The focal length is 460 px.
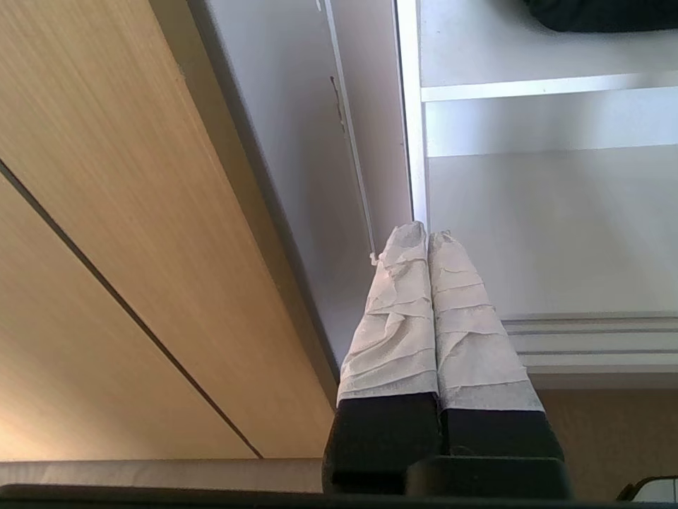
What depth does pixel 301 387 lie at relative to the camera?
572 mm

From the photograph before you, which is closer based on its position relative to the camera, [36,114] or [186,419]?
[36,114]

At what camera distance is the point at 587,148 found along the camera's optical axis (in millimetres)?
1057

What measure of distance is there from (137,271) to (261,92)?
186 mm

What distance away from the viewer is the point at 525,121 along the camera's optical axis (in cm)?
102.7

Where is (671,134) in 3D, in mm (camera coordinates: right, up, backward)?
(774, 280, -1011)

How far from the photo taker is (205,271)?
40.3 centimetres

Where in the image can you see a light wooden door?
(68, 247)

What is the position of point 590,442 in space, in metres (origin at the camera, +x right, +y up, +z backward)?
(0.413, -0.308, -0.718)

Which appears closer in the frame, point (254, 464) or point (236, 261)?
point (236, 261)

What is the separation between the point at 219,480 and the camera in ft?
2.573

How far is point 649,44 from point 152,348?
649mm

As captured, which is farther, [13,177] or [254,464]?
[254,464]

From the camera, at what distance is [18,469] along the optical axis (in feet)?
2.761

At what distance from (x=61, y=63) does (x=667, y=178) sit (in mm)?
1118

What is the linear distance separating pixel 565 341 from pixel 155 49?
0.761 m

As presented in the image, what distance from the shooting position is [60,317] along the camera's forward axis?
478mm

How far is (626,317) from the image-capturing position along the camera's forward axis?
780 millimetres
